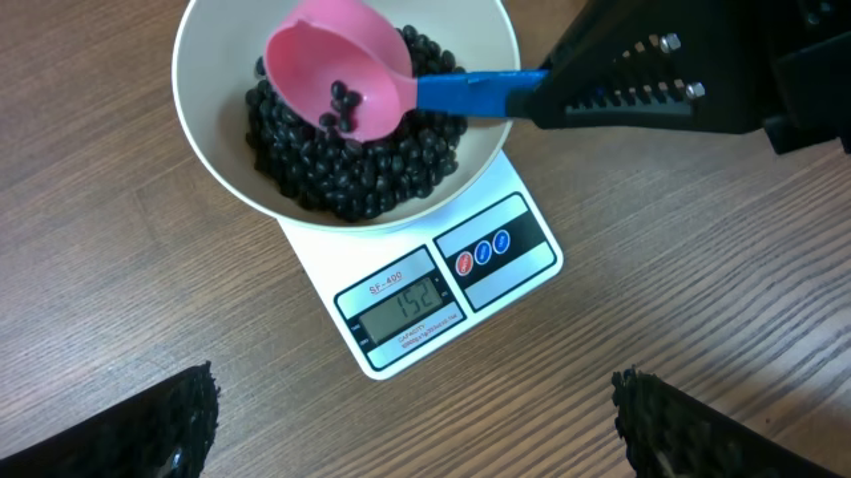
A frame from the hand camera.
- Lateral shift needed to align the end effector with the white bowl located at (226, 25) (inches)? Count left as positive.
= +4.2
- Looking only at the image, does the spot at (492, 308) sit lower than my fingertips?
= no
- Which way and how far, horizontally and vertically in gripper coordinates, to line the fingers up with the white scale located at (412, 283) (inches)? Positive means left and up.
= +0.3, -2.9
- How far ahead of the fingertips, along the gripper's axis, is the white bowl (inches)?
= 7.3
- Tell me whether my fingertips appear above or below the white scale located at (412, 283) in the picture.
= below
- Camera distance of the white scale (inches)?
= 10.9
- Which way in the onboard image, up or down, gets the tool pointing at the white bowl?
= up
